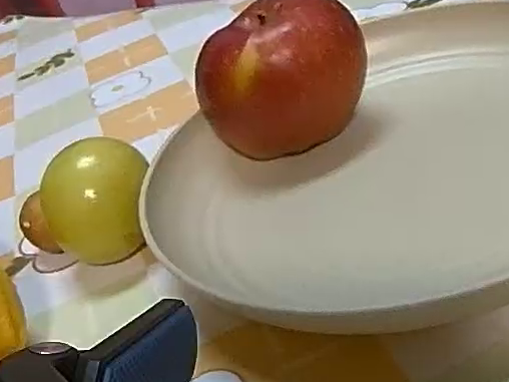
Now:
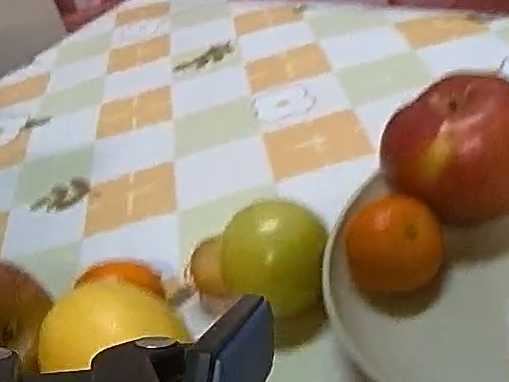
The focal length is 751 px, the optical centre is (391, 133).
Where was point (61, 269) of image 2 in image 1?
out of view
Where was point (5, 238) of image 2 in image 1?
out of view
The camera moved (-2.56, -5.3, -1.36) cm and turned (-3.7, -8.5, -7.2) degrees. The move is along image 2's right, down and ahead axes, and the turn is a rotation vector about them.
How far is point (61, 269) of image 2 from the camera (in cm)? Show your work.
Same point in image 1: out of view, so can't triangulate
Depth ≈ 35.4 cm
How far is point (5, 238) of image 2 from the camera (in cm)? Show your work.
Same point in image 1: out of view, so can't triangulate
Depth ≈ 38.6 cm
